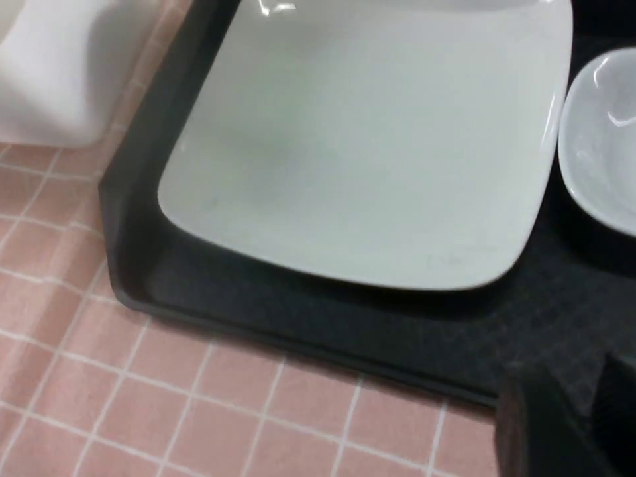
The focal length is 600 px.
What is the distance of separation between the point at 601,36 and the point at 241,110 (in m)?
0.265

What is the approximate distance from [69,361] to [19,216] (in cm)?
12.7

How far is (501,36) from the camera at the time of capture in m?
0.436

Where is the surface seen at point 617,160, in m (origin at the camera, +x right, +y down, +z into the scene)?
(0.192, -0.050, 0.378)

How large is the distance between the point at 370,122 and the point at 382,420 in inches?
8.19

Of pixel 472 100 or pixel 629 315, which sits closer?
pixel 629 315

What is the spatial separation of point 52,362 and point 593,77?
39.5 centimetres

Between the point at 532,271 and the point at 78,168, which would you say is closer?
the point at 532,271

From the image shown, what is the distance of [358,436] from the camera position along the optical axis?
340 millimetres

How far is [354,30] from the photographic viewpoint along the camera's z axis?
1.548ft

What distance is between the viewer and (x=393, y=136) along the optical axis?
1.381ft

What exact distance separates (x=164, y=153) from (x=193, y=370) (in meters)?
0.151

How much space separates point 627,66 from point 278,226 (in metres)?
0.248

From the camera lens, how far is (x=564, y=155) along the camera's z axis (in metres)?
0.361

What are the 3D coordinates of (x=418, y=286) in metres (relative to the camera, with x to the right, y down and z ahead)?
(0.058, 0.028, 0.346)

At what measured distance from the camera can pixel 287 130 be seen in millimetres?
443

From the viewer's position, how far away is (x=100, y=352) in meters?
0.400

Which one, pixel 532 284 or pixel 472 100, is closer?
pixel 532 284

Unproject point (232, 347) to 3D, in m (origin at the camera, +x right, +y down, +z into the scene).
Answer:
(-0.054, 0.069, 0.382)

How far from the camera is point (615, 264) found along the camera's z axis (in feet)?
1.144

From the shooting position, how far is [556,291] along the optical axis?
0.349 meters
